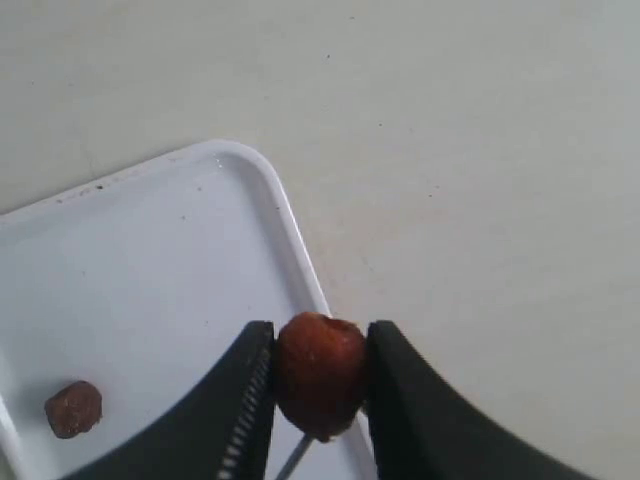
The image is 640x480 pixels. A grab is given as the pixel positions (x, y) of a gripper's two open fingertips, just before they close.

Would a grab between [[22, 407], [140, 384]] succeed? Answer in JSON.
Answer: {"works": true}

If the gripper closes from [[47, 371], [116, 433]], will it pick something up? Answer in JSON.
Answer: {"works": true}

